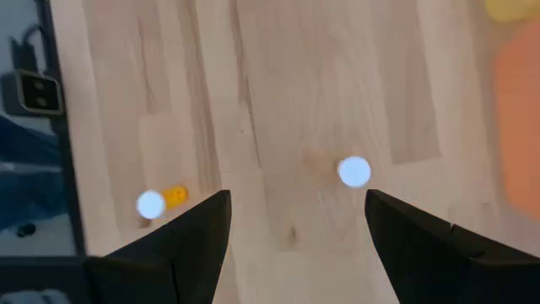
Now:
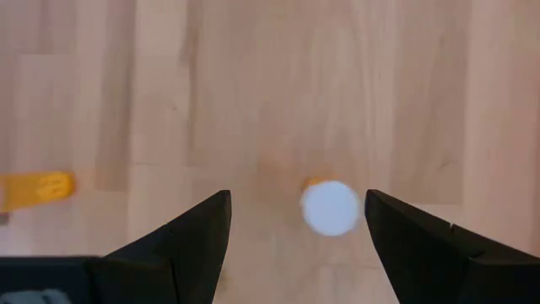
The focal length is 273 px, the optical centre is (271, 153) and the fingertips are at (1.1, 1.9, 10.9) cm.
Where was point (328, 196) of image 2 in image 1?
[352, 164]
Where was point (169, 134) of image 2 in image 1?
[241, 149]
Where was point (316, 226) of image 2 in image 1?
[348, 183]
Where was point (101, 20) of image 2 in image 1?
[184, 84]
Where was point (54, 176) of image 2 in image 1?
[176, 189]
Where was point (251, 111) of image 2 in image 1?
[291, 124]
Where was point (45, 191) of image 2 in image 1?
[172, 199]
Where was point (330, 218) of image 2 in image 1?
[356, 176]
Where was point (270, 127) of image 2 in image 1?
[306, 132]
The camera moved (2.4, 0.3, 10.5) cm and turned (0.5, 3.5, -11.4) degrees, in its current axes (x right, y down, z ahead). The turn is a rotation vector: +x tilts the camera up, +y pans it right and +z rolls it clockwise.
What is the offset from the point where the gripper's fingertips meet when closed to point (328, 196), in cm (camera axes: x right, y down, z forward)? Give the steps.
Match in image 1: (352, 164)
Lens distortion: small
With the camera's turn undone = (352, 164) rotated by (-0.5, -3.5, 11.4) degrees = (330, 180)
Disparity in y = 180 - 196 = -16 px
Pixels from centre = 180 - 153 = 27 px
Depth = (focal length * move down - pixels from centre * move ahead) / disparity = (273 * 0.3 - 27 * 10.5) / (-16) = (81.9 - 283.5) / (-16) = -201.6 / (-16) = 12.6 cm
Right of the camera = (x - centre x) * depth / focal length = (328 - 271) * 12.6 / 273 = 2.6 cm
Down from the camera = (y - centre y) * depth / focal length = (196 - 153) * 12.6 / 273 = 2.0 cm
From the fingertips = (right, down, depth) - fingertips = (2.6, 2.0, 12.6) - (1.1, 1.9, 10.9) = (1.5, 0.1, 1.7) cm
Between the fingers? no
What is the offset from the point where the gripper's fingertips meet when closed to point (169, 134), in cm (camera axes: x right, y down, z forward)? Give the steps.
Match in image 1: (241, 149)
Lens distortion: small
With the camera's turn undone = (241, 149) rotated by (-0.5, -3.5, 11.4) degrees = (225, 144)
Disparity in x = 225 - 169 = 56 px
Pixels from centre = 225 - 271 = -46 px
Depth = (focal length * move right - pixels from centre * move ahead) / disparity = (273 * 2.4 - (-46) * 10.5) / 56 = (655.2 - (-483)) / 56 = 1138.2 / 56 = 20.3 cm
Right of the camera = (x - centre x) * depth / focal length = (169 - 271) * 20.3 / 273 = -7.6 cm
Down from the camera = (y - centre y) * depth / focal length = (134 - 153) * 20.3 / 273 = -1.4 cm
From the fingertips = (right, down, depth) - fingertips = (-7.6, -1.4, 20.3) - (1.1, 1.9, 10.9) = (-8.7, -3.3, 9.4) cm
Between the fingers? no
